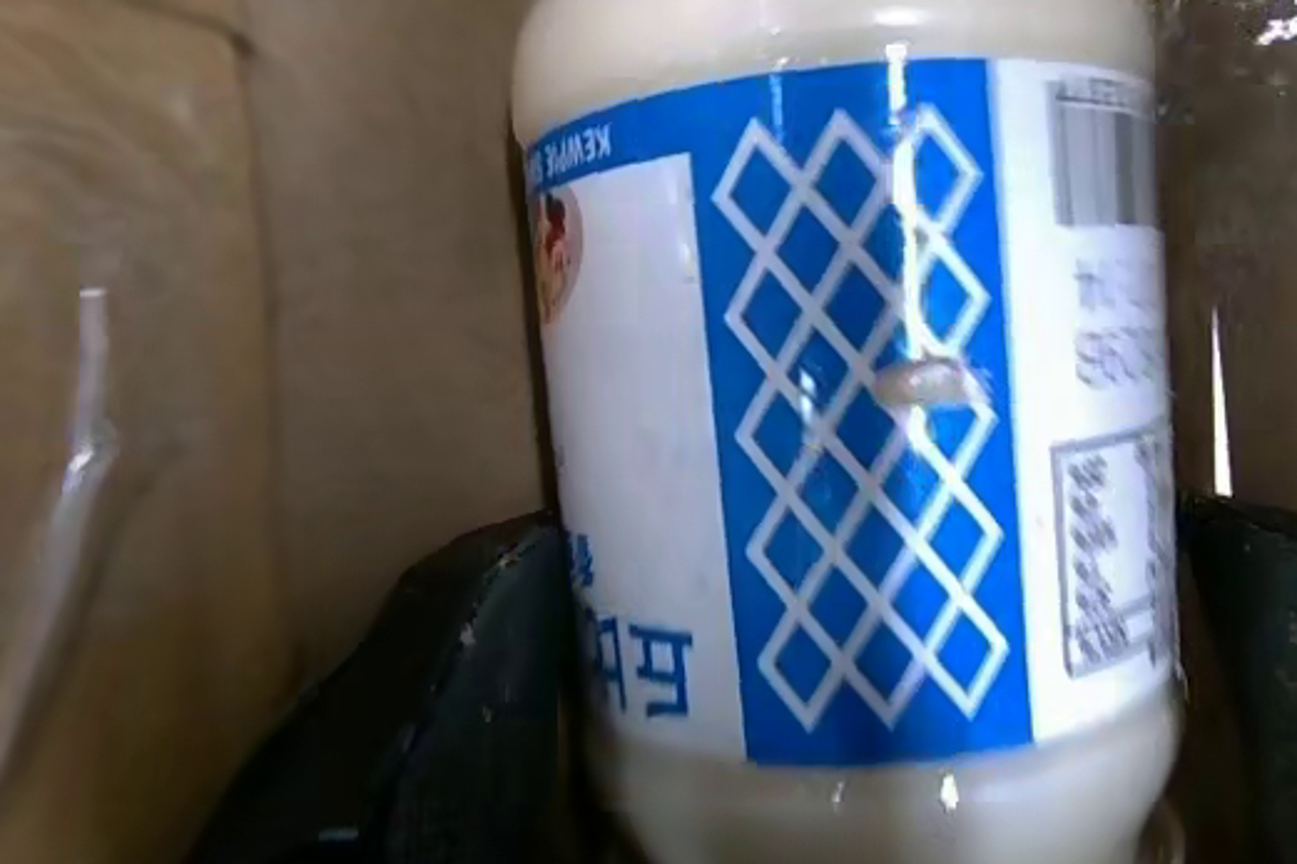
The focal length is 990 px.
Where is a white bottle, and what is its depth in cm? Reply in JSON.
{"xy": [832, 105], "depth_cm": 7.0}
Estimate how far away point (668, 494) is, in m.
0.076
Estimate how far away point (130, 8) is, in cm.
8.6
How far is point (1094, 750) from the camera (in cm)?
7.5
